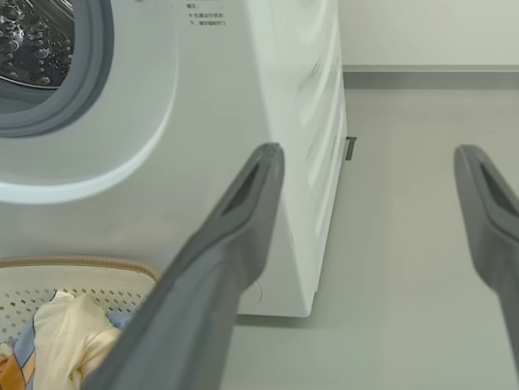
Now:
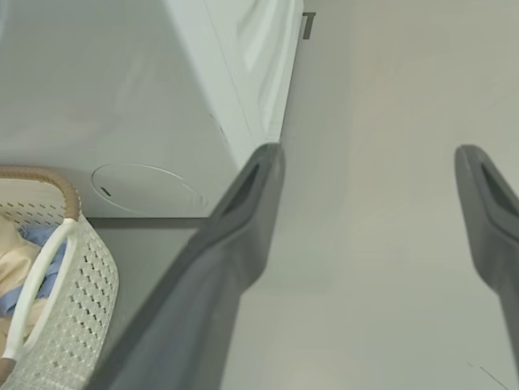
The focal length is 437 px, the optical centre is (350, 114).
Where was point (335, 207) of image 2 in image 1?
[374, 313]
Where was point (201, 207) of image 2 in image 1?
[262, 301]
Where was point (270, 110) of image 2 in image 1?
[321, 219]
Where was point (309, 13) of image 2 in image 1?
[351, 138]
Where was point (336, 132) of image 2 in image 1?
[375, 245]
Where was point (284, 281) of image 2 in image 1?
[328, 380]
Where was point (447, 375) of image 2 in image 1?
out of view
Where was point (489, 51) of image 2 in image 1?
[510, 176]
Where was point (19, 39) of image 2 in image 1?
[159, 159]
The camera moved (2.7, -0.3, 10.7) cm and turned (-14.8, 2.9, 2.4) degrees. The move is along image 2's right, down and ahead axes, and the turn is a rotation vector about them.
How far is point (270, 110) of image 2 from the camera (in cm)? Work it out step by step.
Same point in image 1: (321, 219)
Lens distortion: small
Corrected for the turn = (321, 219) rotated by (14.8, -2.9, -2.4) degrees = (302, 106)
Parallax in x = 302 - 270 = 32 px
Pixels from centre = 302 - 350 = -48 px
Depth = (focal length * move right - pixels from centre * move ahead) / parallax = (437 * 2.7 - (-48) * 10.7) / 32 = (1179.9 - (-513.6)) / 32 = 1693.5 / 32 = 52.9 cm
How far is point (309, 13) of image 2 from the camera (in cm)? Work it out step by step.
Same point in image 1: (351, 138)
Lens distortion: small
Corrected for the turn = (351, 138) rotated by (14.8, -2.9, -2.4) degrees = (327, 24)
Parallax in x = 327 - 309 = 18 px
Pixels from centre = 327 - 350 = -23 px
Depth = (focal length * move right - pixels from centre * move ahead) / parallax = (437 * 2.7 - (-23) * 10.7) / 18 = (1179.9 - (-246.1)) / 18 = 1426 / 18 = 79.2 cm
